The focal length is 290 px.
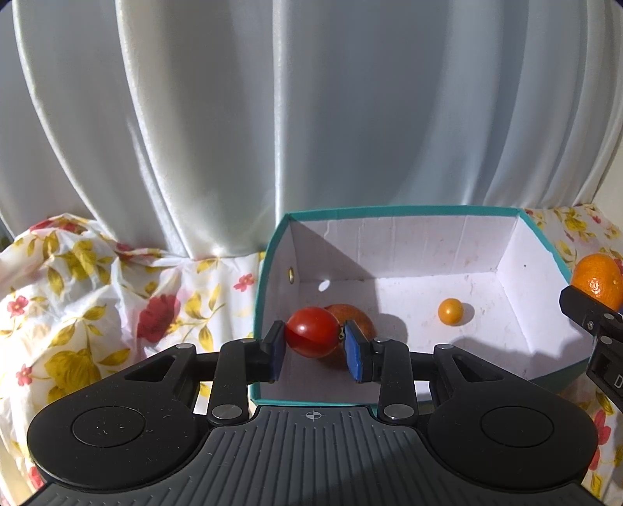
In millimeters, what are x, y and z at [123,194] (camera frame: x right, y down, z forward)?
(-264, -89, 341)

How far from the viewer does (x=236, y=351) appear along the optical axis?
0.095m

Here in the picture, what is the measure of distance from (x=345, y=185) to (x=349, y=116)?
0.096 meters

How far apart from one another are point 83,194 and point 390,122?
16.80 inches

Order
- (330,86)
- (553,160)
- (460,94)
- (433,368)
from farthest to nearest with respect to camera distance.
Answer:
1. (553,160)
2. (460,94)
3. (330,86)
4. (433,368)

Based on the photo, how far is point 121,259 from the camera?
0.380 meters

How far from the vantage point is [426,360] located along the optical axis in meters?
0.091

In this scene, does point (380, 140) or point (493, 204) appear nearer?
point (380, 140)

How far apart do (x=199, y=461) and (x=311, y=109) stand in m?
0.315

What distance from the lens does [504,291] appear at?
0.325 metres

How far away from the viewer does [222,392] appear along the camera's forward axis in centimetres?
6.9

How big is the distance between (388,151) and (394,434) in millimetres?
358

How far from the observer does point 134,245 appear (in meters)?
0.401

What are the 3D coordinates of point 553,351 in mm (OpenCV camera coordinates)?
(254, 100, 216)

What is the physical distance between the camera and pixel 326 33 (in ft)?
0.758

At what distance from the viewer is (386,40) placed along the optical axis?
24.9 cm

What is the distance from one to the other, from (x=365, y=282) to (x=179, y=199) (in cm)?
25.8

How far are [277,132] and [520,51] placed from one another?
0.361m

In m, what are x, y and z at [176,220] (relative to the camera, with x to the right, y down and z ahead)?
(-0.182, -0.050, 0.363)

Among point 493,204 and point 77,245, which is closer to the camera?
point 77,245

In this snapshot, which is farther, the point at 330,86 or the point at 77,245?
the point at 77,245

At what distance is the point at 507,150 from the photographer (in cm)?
35.9

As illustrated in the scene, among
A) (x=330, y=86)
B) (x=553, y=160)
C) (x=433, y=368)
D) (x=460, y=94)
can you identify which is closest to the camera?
(x=433, y=368)
